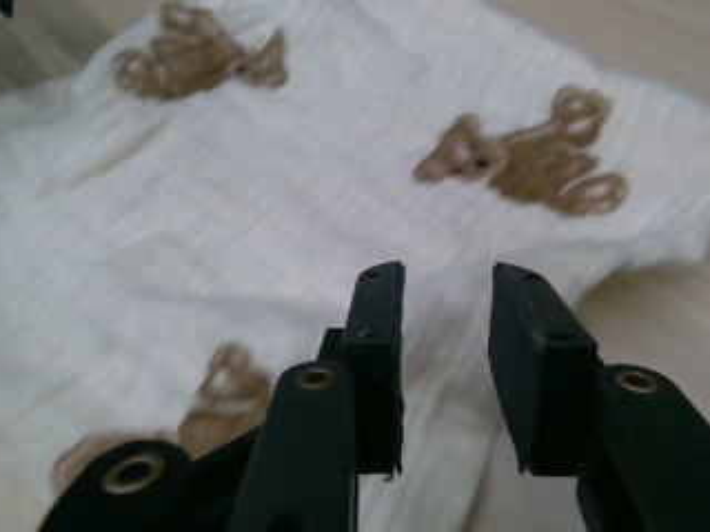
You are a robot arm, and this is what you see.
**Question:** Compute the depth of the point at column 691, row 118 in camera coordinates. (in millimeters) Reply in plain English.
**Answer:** Seen from the camera, the point at column 691, row 118 lies at a depth of 186mm.

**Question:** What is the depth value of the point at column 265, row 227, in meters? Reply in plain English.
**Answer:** Relative to the camera, the point at column 265, row 227 sits at a depth of 0.186m.

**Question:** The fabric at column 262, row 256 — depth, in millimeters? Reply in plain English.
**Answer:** The distance between the lens and the fabric at column 262, row 256 is 179mm.

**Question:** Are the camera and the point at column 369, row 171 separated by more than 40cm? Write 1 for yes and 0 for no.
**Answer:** 0

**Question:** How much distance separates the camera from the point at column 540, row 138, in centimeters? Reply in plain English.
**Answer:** The distance from the camera to the point at column 540, row 138 is 19.0cm.

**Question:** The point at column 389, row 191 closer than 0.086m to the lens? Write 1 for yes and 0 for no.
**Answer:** 0

